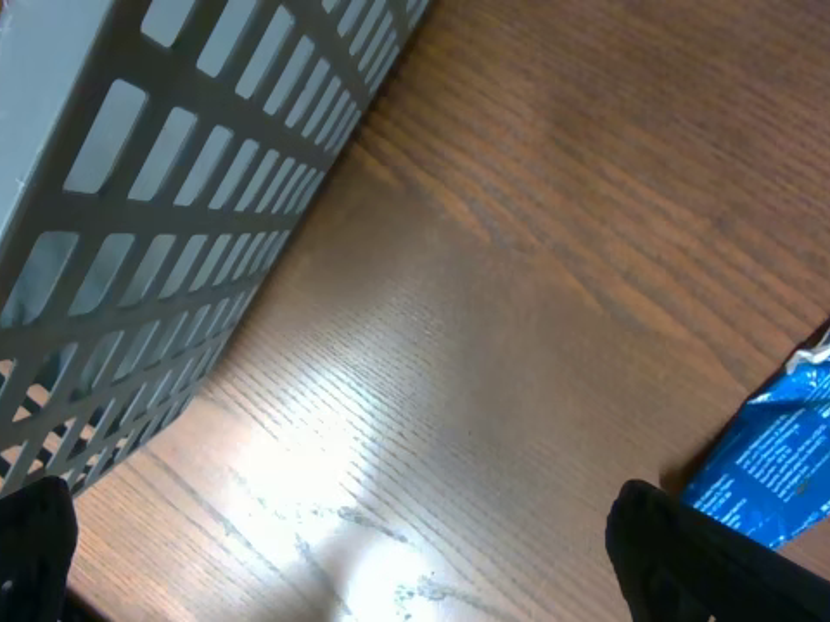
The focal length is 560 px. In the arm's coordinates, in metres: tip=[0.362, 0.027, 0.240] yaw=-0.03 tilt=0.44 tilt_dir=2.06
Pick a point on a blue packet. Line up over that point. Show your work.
Blue packet: pixel (801, 451)
Where the gripper would land: (431, 339)
Gap right in the picture ≈ 0.184 m
Gap up in the picture ≈ -0.045 m
Picture right, in the arm's axes = (cos(yaw), sin(yaw)) = (cos(-0.03), sin(-0.03)) = (1.000, -0.030)
Picture up, in the arm's axes = (-sin(yaw), cos(yaw)) = (0.030, 1.000)
Move = gap right × picture right + gap up × picture up = 0.184 × (1.000, -0.030) + (-0.045) × (0.030, 1.000) = (0.183, -0.051) m
Goal = tip + move = (0.362, 0.027) + (0.183, -0.051) = (0.545, -0.024) m
Length of the move = √(0.183² + (-0.051)²) = 0.190 m
Lined up before moving (within 0.02 m)? 0.190 ≥ 0.02, so no
